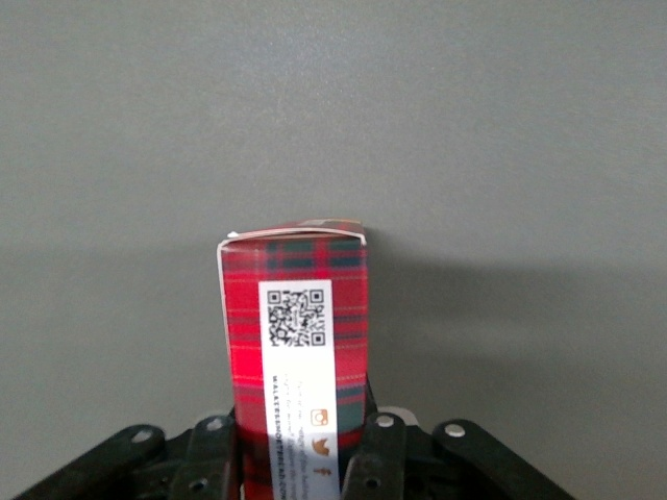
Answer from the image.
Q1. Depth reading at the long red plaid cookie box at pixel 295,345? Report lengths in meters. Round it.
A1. It's 0.11 m away.

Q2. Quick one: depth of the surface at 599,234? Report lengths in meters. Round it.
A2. Close to 0.22 m.

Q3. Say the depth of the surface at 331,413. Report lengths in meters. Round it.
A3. Maybe 0.11 m.

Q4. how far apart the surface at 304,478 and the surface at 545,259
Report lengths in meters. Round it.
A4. About 0.18 m, straight-line.

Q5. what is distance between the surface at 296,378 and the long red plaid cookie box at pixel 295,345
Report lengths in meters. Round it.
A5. They're about 0.01 m apart.

